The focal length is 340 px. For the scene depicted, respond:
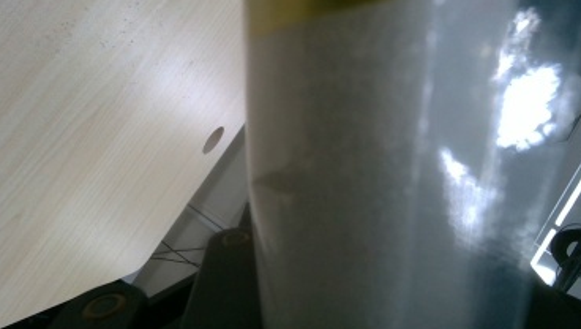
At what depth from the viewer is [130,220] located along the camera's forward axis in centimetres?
45.6

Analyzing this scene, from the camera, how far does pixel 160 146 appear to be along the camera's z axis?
0.401 meters

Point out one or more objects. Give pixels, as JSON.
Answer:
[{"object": "bag", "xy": [368, 168]}]

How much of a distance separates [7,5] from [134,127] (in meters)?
0.166

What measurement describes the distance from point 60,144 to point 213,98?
0.217 metres

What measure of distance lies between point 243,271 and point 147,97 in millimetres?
289

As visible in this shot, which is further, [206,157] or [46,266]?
[206,157]

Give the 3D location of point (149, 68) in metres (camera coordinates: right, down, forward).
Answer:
(-0.120, -0.081, 0.297)

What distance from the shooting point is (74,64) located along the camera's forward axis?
22.6 cm

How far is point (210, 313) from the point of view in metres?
0.059

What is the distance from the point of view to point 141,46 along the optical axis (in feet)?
0.890

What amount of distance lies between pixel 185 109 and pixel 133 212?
15.4 centimetres

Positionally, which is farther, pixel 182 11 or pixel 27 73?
pixel 182 11

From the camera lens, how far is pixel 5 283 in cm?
31.0

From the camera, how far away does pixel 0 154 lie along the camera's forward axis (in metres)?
0.221

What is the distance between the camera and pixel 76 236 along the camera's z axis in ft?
1.195

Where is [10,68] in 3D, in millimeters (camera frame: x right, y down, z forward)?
(-151, -52, 192)

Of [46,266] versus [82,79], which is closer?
[82,79]
